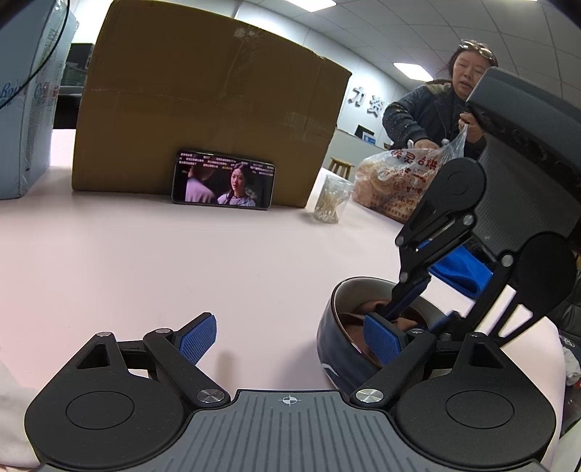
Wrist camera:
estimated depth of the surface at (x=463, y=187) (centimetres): 14.2
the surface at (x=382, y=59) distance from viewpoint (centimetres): 353.3
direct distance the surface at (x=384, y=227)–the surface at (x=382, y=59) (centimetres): 453.7
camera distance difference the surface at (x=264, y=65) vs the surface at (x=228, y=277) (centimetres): 9.1
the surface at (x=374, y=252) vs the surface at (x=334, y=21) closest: surface at (x=374, y=252)
